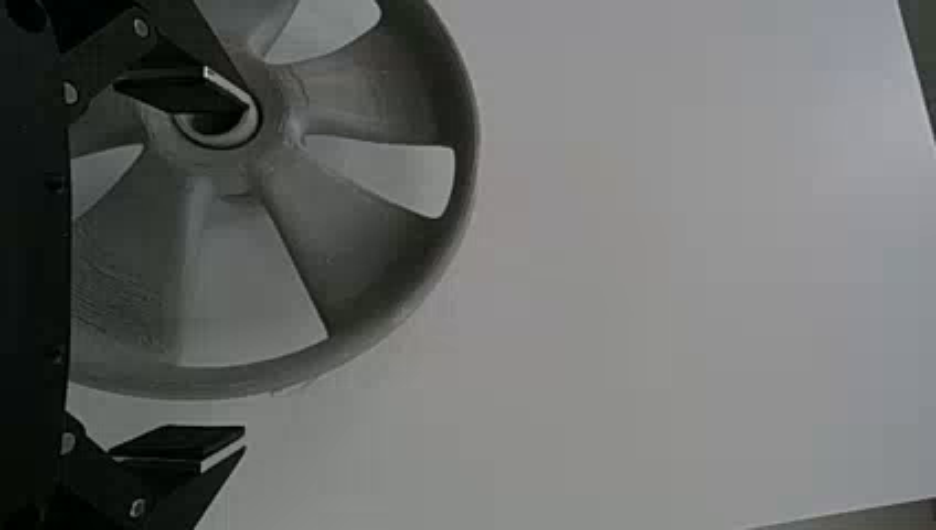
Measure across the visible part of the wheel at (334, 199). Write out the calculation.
True size ≈ 18.2 cm
Edges: (102, 199), (471, 199)
Size in the image = 471 - 102 = 369 px
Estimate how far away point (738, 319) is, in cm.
37.9
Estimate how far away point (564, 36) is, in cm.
40.2
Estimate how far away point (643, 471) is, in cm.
34.8
